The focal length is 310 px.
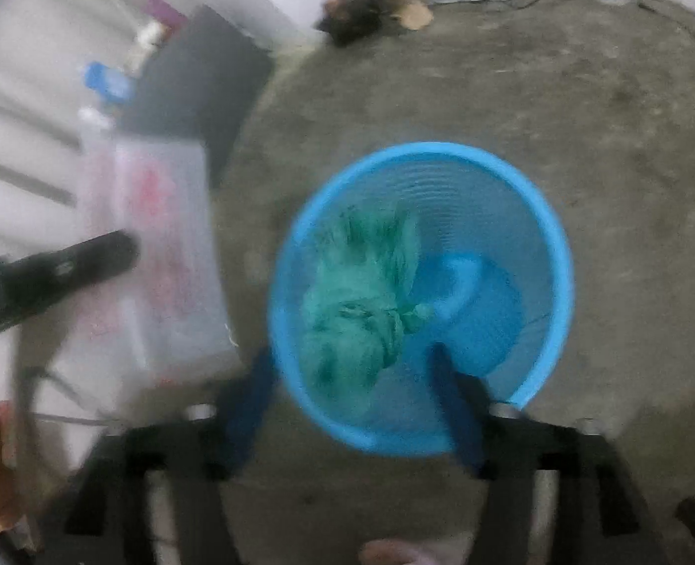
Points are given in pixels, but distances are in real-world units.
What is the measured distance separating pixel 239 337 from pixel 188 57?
0.841 metres

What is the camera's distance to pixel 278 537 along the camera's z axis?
0.443 meters

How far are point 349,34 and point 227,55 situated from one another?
0.417m

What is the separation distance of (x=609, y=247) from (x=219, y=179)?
994 mm

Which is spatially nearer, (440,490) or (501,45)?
(440,490)

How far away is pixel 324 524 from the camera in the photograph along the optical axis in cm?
41.1

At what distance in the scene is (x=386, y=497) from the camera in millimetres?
383

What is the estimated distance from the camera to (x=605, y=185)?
331 millimetres

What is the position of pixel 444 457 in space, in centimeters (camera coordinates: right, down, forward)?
(13.5, 24.8, 36.5)

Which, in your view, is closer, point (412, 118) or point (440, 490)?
point (440, 490)

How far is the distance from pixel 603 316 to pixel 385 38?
33.88 inches

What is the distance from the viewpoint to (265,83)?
91.0 cm

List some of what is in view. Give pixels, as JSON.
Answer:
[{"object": "crumpled teal plastic bag", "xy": [362, 308]}, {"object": "wrapper", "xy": [158, 258]}]

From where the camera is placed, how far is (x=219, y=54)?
0.728 m

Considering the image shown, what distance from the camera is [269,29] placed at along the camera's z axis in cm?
73.4

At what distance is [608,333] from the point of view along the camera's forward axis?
11.78 inches

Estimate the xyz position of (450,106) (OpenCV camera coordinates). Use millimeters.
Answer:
(202, -347, 507)

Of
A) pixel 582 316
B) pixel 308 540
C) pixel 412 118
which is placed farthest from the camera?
pixel 412 118
